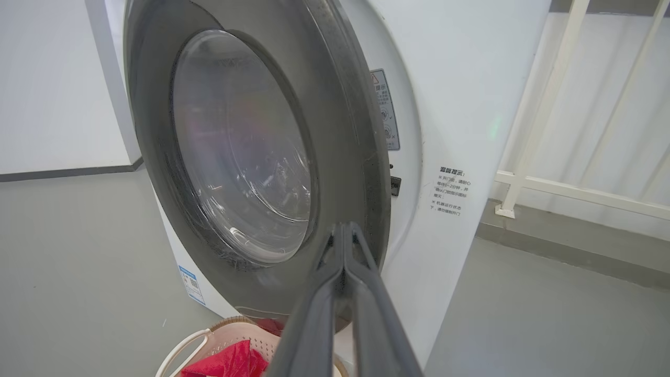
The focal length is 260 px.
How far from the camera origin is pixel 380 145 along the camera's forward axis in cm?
17.7

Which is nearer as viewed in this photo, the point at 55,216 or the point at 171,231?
the point at 171,231

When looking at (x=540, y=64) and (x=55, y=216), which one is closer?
(x=540, y=64)

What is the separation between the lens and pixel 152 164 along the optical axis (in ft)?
1.405

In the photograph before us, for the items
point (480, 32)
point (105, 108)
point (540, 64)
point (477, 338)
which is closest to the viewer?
point (480, 32)

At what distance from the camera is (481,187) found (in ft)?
0.783

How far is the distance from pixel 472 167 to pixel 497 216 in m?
1.034

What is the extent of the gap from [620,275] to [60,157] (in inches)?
109.51

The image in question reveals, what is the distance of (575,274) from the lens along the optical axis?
2.928 ft

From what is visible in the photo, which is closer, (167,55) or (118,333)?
(167,55)

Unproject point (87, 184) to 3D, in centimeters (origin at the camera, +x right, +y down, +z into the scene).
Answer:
(-141.0, -14.7, 142.2)

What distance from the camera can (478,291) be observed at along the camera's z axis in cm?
80.0

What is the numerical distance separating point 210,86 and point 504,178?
112.3cm

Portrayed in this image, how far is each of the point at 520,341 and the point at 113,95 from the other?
2158 mm

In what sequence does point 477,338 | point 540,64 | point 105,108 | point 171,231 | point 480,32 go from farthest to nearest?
1. point 105,108
2. point 540,64
3. point 477,338
4. point 171,231
5. point 480,32

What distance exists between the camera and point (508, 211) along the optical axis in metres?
1.086

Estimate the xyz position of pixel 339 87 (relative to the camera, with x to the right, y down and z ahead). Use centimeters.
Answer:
(0.3, -8.2, 17.1)

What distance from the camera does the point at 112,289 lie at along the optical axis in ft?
2.476

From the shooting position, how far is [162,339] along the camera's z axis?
0.623 meters

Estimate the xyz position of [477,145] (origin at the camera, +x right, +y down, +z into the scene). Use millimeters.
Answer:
(127, -57, 226)

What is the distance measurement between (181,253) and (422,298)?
21.64 inches

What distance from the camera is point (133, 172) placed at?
1599 millimetres

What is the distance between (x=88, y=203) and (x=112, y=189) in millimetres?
180
